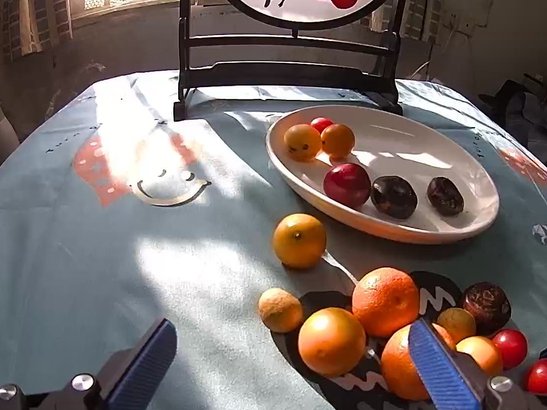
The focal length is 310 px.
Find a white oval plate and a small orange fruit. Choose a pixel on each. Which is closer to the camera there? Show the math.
White oval plate: at (394, 145), depth: about 37.2 cm
Small orange fruit: at (300, 237), depth: about 19.8 cm
Depths: 19.8 < 37.2
Answer: small orange fruit
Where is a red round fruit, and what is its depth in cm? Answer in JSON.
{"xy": [512, 344], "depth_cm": 15.9}
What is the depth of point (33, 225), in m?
0.207
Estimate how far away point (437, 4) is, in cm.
72.2
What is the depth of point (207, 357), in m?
0.165
